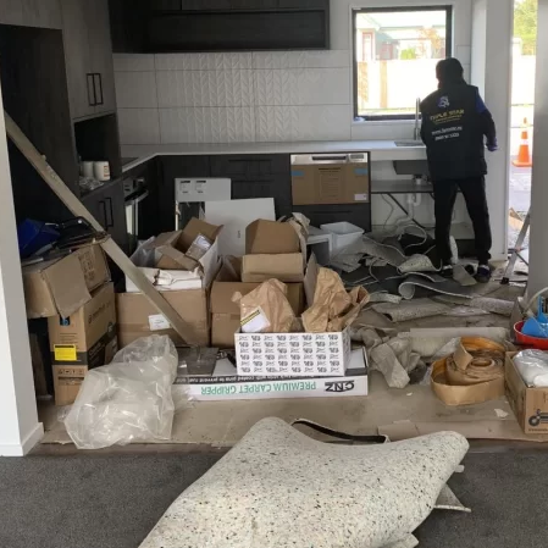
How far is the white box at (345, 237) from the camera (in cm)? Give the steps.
Edges: (328, 245), (363, 229)
Physical span ≈ 28.8 cm
Apparent span = sqrt((363 - 328)^2 + (245 - 229)^2) = 38 px
Focal length ≈ 750 px
Distance from the camera = focal length * physical span / apparent span = 750 * 28.8 / 38 = 568.4 cm
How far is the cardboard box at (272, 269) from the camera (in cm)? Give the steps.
Edges: (240, 267), (304, 267)
Physical span ≈ 33.1 cm
Apparent span = 304 - 240 = 64 px
Distance from the camera = focal length * physical span / apparent span = 750 * 33.1 / 64 = 387.9 cm
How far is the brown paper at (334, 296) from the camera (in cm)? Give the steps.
Edges: (330, 268), (308, 332)
Physical span ≈ 30.8 cm
Apparent span = sqrt((330 - 308)^2 + (332 - 268)^2) = 68 px
Distance from the camera = focal length * physical span / apparent span = 750 * 30.8 / 68 = 339.7 cm
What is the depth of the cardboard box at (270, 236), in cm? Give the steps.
Edges: (245, 236), (301, 236)
Physical span ≈ 30.5 cm
Apparent span = 301 - 245 = 56 px
Distance from the camera = focal length * physical span / apparent span = 750 * 30.5 / 56 = 408.5 cm
